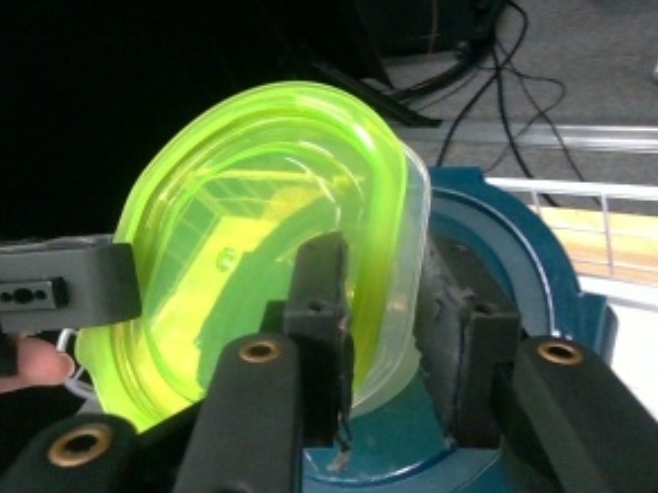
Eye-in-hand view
the spot at pixel 102,100 distance to camera (centimetres): 121
the spot at pixel 260,205 to the spot at pixel 514,68 straight line (centimetres): 165
the spot at pixel 12,133 z-depth (centimetres): 106
the spot at pixel 37,178 → the spot at pixel 102,100 length (centimetres): 26
the spot at pixel 260,205 vs the spot at pixel 422,46 nearer camera: spot at pixel 260,205
distance from camera to the spot at pixel 514,68 (centimetres): 157
lens-to-spot at pixel 79,291 distance (centimetres): 14
